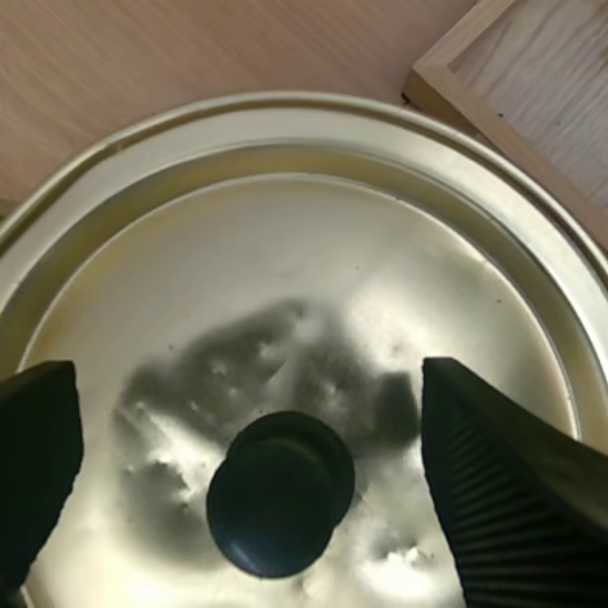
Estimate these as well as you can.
Hey, how wide's the black knob at x=281, y=494? Use inches. Format: JSON -> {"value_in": 0.9}
longest dimension the black knob at x=281, y=494
Use inches. Format: JSON -> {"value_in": 1.3}
Need depth of the black knob at x=281, y=494 from the camera. Use inches. Format: JSON -> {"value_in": 4.1}
